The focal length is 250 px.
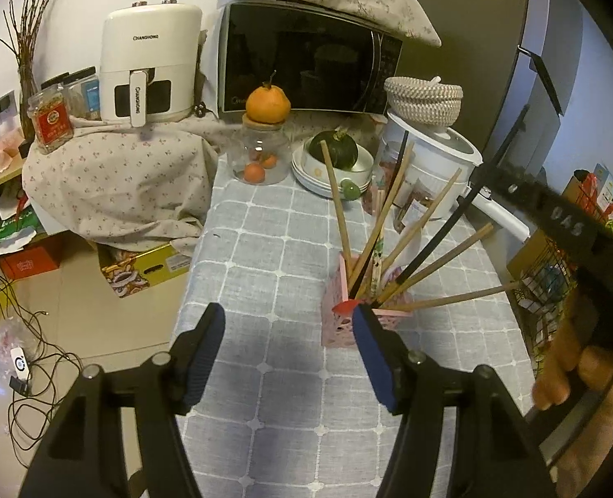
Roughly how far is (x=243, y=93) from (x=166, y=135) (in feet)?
0.60

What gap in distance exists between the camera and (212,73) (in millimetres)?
415

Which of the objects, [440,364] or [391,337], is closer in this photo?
[391,337]

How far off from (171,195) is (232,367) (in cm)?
44.2

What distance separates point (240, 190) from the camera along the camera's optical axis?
466 millimetres

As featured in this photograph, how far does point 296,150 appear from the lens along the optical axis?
0.50 metres

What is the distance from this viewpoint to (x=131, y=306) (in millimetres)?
563

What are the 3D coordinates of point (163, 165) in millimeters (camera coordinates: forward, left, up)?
(447, 296, 174)

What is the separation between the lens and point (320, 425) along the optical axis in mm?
230

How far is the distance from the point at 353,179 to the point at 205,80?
0.40 m

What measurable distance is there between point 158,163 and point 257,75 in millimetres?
274

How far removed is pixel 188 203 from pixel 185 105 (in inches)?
9.26

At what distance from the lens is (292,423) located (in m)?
0.23

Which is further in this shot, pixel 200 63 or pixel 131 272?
pixel 131 272

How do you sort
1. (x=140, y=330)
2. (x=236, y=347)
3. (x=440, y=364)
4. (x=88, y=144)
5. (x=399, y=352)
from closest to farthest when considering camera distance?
(x=399, y=352), (x=236, y=347), (x=440, y=364), (x=88, y=144), (x=140, y=330)

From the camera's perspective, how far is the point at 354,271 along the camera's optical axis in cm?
28.1

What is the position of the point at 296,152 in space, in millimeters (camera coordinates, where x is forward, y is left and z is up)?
(500, 20, 200)

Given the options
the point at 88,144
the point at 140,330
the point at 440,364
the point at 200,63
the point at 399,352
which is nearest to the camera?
the point at 399,352

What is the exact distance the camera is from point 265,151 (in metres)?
0.47

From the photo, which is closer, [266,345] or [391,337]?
[391,337]

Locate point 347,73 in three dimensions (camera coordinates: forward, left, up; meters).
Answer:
(0.486, -0.105, 0.409)

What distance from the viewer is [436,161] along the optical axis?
409 mm

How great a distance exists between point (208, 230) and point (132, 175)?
24.0cm
